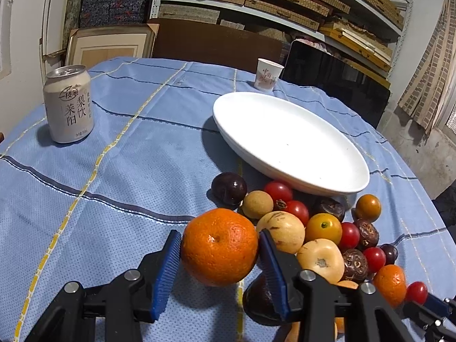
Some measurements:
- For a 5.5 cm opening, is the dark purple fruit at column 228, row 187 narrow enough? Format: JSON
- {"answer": true}
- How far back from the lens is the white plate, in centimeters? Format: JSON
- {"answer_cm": 31.2}
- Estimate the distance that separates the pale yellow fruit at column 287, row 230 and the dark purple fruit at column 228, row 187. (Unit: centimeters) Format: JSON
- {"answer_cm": 6.7}
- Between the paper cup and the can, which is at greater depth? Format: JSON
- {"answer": "paper cup"}
